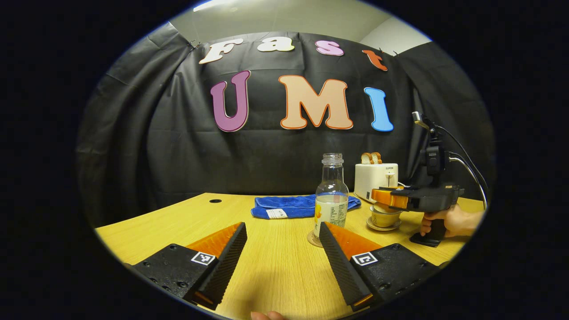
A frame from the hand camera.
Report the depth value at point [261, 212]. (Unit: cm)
39.9 cm.
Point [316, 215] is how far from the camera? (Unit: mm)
238 mm.
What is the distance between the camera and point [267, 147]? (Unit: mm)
639 mm.
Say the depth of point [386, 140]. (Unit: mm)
618 mm.
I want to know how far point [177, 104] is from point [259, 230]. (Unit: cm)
88.0 cm.
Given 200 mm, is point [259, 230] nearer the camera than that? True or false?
False.
